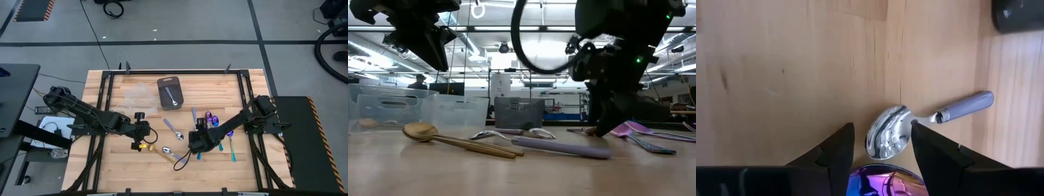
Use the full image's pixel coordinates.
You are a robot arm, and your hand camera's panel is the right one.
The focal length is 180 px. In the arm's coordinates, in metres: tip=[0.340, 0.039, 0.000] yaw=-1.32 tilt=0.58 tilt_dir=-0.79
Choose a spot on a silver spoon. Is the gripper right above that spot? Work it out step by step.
Silver spoon: at (887, 133)
Going straight down, the gripper lands at: (882, 127)
Error right in the picture ≈ 0.004 m
Error up in the picture ≈ -0.004 m
Picture right, in the arm's axes = (cos(yaw), sin(yaw)) = (cos(-1.32), sin(-1.32)) = (0.248, -0.969)
Picture up, in the arm's axes = (-sin(yaw), cos(yaw)) = (0.969, 0.248)
Move = error right · picture right + error up · picture up = 0.004 · (0.248, -0.969) + (-0.004) · (0.969, 0.248) = (-0.003, -0.005) m
Target = tip + move = (0.340, 0.039) + (-0.003, -0.005) = (0.337, 0.034) m
Length of the move = √((-0.003)² + (-0.005)²) = 0.006 m
Lined up (within 0.02 m)? 0.006 < 0.02, so yes
